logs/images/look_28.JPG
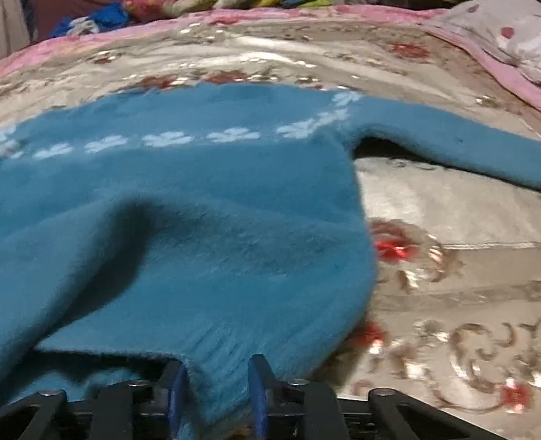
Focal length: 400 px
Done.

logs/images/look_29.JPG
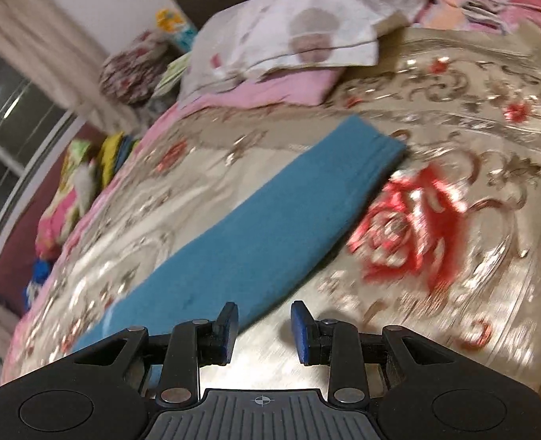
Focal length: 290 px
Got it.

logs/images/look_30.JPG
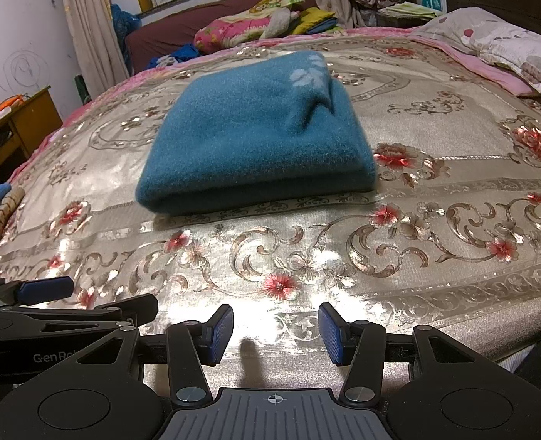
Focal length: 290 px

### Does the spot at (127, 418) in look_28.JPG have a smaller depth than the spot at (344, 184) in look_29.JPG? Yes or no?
yes

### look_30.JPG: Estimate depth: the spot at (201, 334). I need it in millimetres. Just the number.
90

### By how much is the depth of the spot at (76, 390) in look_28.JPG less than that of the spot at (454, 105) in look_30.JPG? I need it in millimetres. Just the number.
163

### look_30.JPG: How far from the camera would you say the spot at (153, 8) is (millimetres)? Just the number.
1831

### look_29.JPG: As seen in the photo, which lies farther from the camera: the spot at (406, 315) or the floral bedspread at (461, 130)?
floral bedspread at (461, 130)

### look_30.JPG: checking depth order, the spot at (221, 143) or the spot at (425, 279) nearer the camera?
spot at (425, 279)

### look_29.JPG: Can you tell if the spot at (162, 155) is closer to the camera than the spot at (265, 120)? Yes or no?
no

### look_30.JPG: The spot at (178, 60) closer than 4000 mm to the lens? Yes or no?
yes

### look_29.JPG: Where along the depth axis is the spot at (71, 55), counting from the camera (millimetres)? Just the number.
1502

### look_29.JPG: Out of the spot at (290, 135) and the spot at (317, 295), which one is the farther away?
spot at (290, 135)

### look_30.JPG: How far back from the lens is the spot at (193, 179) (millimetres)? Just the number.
234

